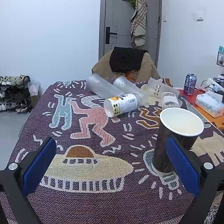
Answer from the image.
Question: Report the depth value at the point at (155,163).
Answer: ~10.9 inches

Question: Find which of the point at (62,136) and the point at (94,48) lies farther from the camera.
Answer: The point at (94,48)

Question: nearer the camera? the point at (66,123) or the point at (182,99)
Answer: The point at (66,123)

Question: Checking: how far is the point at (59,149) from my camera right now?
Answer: ~12.9 inches

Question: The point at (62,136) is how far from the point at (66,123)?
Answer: ~2.5 inches

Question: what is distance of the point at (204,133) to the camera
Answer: ~15.4 inches

